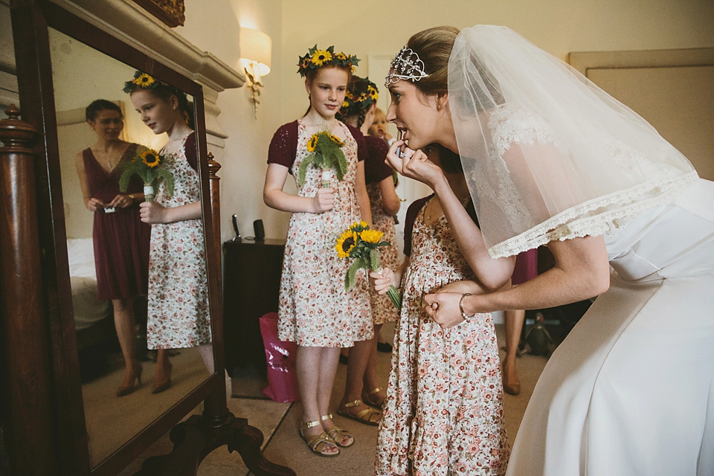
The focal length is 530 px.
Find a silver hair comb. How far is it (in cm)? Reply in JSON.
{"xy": [405, 67], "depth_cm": 132.7}
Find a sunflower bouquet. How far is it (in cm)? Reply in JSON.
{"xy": [364, 254], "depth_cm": 149.6}
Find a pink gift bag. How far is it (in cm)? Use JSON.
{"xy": [279, 362], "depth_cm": 247.8}
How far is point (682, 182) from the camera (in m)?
1.089
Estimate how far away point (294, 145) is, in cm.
206.6
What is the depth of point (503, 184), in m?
1.075
